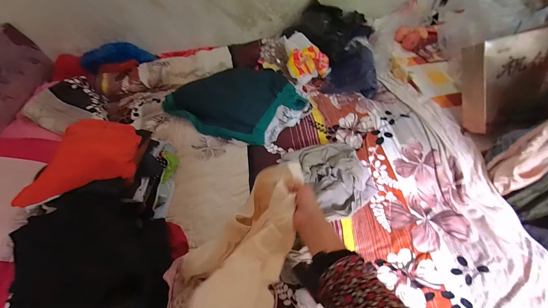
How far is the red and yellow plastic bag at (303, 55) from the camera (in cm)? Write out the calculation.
Edge pixels: (283, 36), (304, 85)
Physical span: about 25.8 cm
Span in the image = sqrt((304 - 283)^2 + (85 - 36)^2) = 53 px
Focal length: about 240 px
Depth = focal length * physical span / span in the image = 240 * 25.8 / 53 = 116.8 cm
